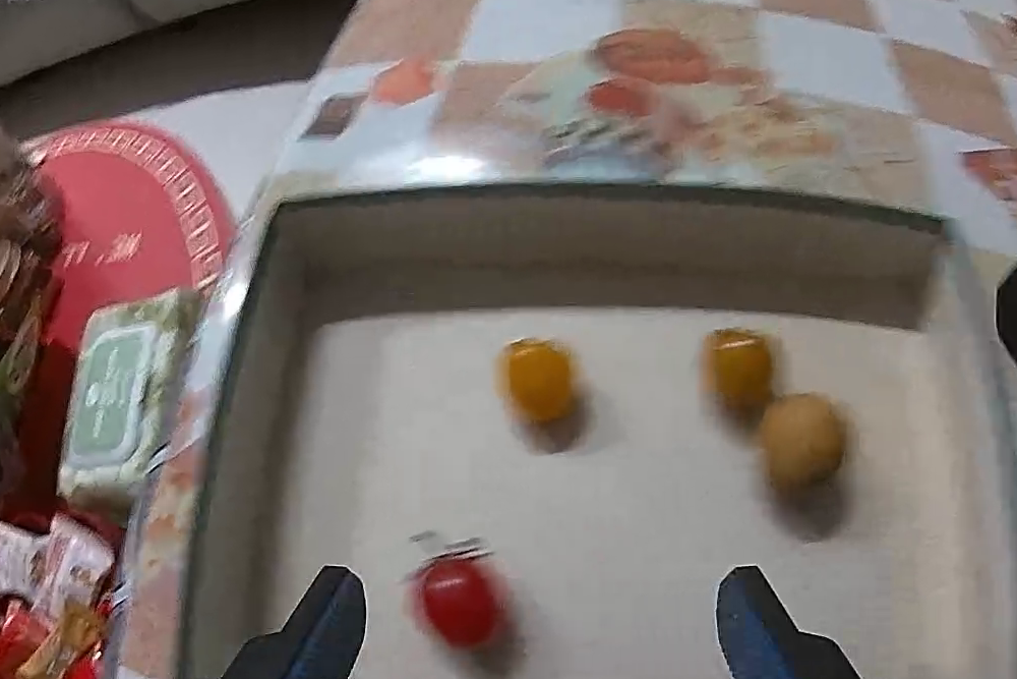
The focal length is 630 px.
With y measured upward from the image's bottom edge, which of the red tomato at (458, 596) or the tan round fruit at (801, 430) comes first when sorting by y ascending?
the red tomato
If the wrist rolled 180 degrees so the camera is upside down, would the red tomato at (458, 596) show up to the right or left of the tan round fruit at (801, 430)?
right
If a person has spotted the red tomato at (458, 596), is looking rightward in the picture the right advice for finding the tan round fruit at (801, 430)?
yes
